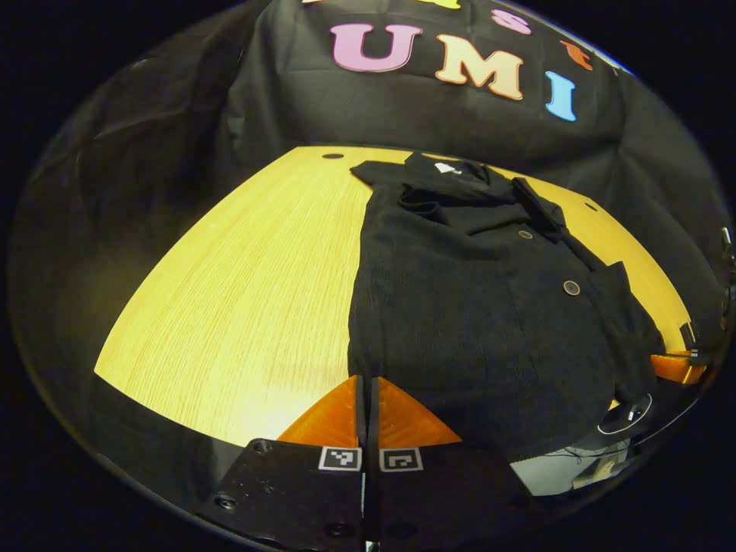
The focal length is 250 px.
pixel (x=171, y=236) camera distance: 17.3 in
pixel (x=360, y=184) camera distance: 15.1 in
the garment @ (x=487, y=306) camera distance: 7.3 in
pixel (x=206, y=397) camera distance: 4.6 in
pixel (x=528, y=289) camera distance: 7.9 in
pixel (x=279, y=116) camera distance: 26.4 in
